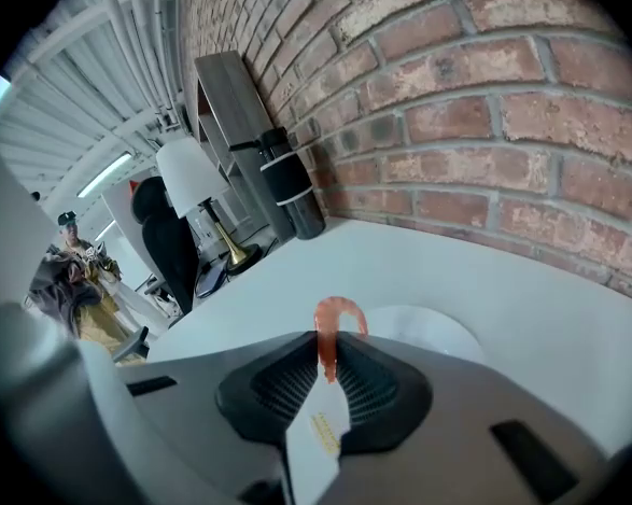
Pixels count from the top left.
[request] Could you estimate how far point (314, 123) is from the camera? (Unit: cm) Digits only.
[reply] 28.9
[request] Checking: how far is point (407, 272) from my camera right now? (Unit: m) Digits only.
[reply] 0.199
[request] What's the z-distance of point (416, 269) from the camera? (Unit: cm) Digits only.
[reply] 19.7
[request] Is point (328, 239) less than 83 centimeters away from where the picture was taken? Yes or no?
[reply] yes
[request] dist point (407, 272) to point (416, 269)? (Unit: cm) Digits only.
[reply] 1.3
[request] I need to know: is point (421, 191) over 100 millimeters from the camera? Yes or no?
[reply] yes
